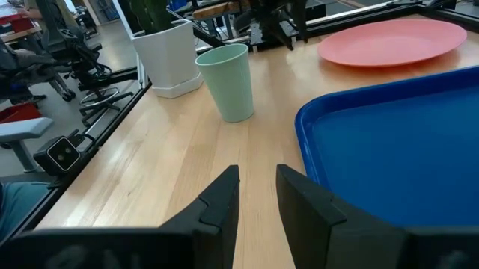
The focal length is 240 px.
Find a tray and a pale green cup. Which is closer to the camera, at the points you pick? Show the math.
Tray: at (388, 134), depth ~ 28.7 cm
Pale green cup: at (221, 63), depth ~ 32.9 cm
Depths: 28.7 < 32.9
Answer: tray
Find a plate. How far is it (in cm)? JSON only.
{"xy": [397, 42], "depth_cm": 49.4}
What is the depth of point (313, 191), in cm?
8.0
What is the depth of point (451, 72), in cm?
31.8
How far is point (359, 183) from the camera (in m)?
0.242
